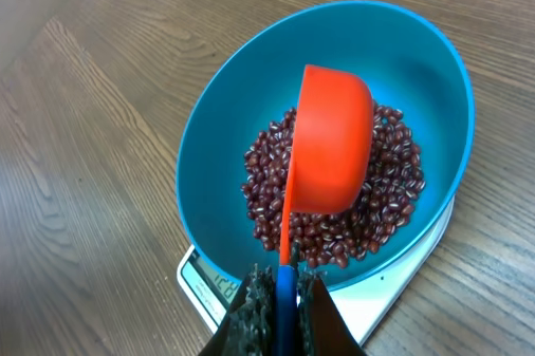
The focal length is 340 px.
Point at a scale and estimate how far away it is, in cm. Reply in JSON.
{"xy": [208, 288], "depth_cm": 27.0}
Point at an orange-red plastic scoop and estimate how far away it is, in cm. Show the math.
Pixel: (333, 122)
Edges: (290, 164), (364, 174)
Apparent size = √((364 - 290)² + (174 - 164)²) = 75 px
True size ≈ 3.2 cm
Distance = focal length × true size / apparent size = 340 × 3.2 / 75 = 14.5 cm
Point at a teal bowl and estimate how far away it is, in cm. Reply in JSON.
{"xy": [366, 38], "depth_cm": 21.3}
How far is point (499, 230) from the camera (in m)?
0.214
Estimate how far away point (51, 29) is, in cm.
70.9
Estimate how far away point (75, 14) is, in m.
0.680
